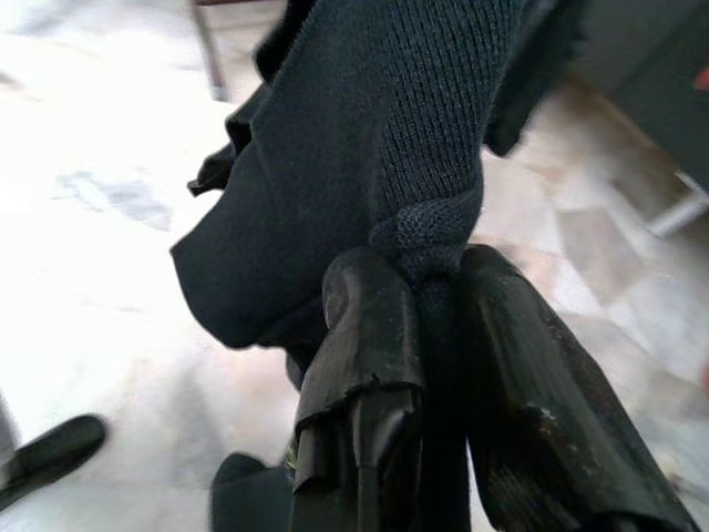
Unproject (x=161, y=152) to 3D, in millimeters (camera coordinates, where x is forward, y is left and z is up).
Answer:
(971, 423, 235)

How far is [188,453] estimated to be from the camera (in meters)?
0.72

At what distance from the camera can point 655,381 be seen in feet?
3.33

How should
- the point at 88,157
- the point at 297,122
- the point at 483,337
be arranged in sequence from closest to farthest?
the point at 483,337
the point at 297,122
the point at 88,157

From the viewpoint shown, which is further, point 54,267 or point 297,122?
point 54,267

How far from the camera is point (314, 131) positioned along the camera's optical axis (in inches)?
4.75

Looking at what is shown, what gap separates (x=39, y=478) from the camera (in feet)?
2.04

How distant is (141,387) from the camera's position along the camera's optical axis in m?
0.75

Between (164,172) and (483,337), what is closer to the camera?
(483,337)

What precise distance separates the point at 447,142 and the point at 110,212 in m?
0.95

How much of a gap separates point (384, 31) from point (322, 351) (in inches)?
2.31

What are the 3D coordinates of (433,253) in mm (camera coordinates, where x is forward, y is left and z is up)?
(81, -14, 1)

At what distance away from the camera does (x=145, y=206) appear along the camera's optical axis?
0.91 metres

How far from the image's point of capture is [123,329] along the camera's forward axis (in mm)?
785

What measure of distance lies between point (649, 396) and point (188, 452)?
0.96 metres

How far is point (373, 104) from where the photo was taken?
89mm

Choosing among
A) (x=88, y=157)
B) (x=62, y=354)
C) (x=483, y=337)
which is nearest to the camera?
(x=483, y=337)

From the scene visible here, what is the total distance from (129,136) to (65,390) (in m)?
0.54

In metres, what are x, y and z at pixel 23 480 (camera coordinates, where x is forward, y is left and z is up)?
(0.608, 0.451, -0.299)

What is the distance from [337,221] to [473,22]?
6.3cm

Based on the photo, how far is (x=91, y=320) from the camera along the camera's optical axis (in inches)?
30.66
